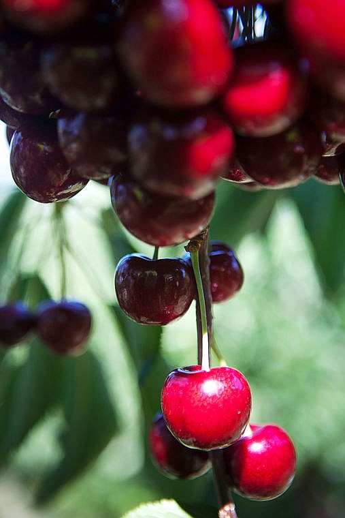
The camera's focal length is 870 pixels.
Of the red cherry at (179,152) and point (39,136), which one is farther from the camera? point (39,136)
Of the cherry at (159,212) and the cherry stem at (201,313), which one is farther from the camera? the cherry stem
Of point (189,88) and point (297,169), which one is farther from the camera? point (297,169)
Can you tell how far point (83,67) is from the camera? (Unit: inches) 7.5 inches
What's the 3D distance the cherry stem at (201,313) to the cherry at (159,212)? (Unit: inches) 2.3 inches
